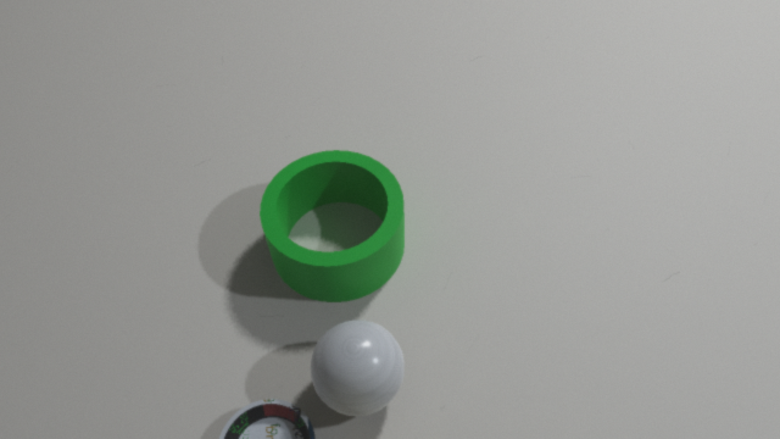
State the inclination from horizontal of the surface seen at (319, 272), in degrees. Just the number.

90

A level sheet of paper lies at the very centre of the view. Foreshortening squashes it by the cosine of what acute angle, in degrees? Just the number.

36

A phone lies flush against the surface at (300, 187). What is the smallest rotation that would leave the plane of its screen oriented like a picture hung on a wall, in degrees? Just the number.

0

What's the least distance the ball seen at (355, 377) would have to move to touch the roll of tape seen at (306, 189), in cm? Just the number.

3.3

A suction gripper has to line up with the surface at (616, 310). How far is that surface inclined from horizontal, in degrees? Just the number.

0

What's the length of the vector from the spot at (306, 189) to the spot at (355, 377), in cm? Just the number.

16.3

